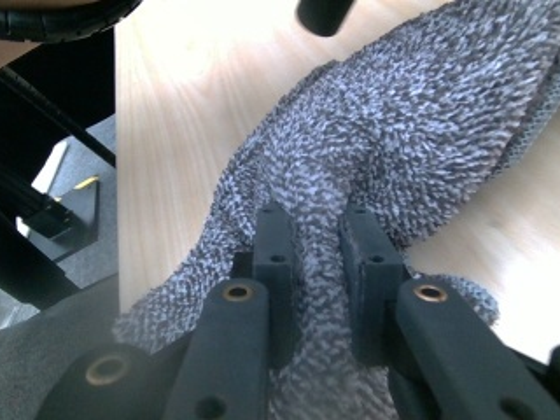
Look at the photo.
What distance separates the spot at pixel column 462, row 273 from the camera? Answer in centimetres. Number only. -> 12.4
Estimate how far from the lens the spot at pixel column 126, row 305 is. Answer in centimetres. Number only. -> 17.2
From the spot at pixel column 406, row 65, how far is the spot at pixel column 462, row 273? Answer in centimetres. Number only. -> 6.8
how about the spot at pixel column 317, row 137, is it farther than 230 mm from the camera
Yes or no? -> no
